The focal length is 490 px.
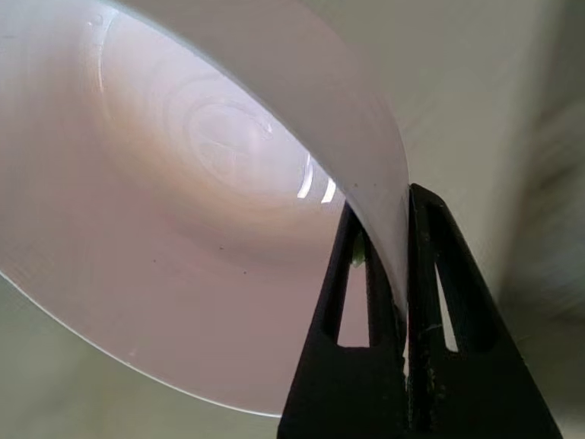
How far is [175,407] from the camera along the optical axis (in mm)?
342

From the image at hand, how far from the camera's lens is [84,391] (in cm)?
34.4

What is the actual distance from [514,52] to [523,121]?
0.132ft

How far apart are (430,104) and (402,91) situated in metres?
0.019

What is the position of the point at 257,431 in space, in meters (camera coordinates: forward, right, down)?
(0.339, -0.023, 0.144)

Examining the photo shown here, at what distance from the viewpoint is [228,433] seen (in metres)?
0.342

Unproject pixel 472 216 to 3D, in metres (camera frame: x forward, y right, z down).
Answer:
(0.297, 0.113, -0.002)

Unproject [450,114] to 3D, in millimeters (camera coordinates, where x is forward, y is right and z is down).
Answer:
(287, 96, -64)

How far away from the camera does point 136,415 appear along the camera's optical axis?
345mm

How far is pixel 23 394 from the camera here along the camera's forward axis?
348mm

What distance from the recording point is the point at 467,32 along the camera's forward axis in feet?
0.907

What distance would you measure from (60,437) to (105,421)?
3.4 cm

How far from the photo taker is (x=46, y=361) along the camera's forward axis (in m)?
0.341

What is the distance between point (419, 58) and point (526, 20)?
0.064 meters

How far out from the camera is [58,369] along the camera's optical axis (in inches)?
13.46

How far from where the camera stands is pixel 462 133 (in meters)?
0.289

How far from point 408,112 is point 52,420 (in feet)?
1.021

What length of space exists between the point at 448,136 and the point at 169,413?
25.9cm
